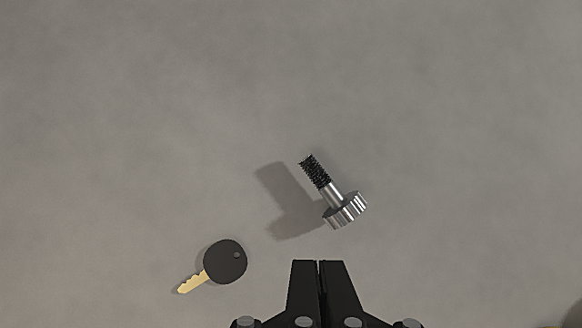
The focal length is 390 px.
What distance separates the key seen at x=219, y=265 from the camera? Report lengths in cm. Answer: 24.8 centimeters
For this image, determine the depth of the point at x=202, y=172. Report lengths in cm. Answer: 25.1 centimeters
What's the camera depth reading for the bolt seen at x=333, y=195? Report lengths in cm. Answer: 24.4 centimeters
